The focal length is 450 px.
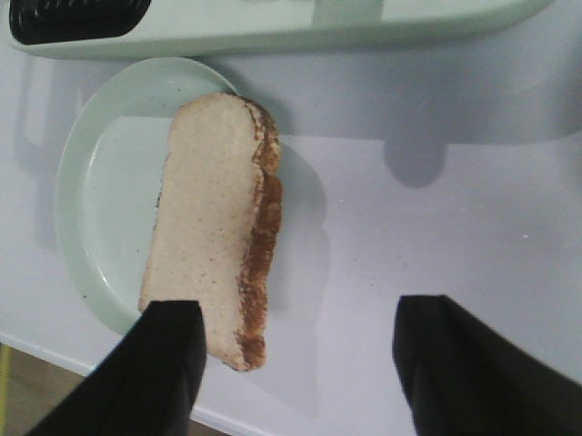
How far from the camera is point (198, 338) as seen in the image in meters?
0.103

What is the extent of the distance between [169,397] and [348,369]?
18.5 centimetres

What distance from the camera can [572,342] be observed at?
198mm

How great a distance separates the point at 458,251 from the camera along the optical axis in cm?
22.4

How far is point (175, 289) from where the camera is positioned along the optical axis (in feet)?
0.830

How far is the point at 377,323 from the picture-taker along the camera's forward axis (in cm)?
24.0

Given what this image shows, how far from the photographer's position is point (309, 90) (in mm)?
272

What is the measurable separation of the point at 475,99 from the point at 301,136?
9.8 centimetres

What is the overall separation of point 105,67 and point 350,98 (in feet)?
0.710

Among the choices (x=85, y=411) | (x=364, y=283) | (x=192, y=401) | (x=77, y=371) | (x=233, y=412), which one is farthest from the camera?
(x=77, y=371)

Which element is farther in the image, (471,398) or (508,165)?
(508,165)

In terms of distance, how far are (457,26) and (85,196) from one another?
283 mm

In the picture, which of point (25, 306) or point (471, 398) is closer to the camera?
point (471, 398)

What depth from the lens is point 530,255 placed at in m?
0.209

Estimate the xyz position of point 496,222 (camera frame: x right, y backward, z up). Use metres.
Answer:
(0.100, -0.217, -0.007)

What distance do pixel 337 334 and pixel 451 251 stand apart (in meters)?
0.077

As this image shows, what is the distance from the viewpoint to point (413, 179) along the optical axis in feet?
0.781

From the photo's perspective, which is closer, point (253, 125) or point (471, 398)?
point (471, 398)

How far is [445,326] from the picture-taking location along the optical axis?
97 millimetres

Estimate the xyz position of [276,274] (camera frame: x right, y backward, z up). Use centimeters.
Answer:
(-0.7, -27.2, -4.1)

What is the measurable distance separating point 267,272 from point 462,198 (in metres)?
0.104

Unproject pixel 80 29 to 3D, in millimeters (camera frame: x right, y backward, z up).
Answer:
(-132, -287, 113)

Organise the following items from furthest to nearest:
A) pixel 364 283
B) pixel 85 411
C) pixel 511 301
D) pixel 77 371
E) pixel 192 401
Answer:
pixel 77 371 → pixel 364 283 → pixel 511 301 → pixel 192 401 → pixel 85 411
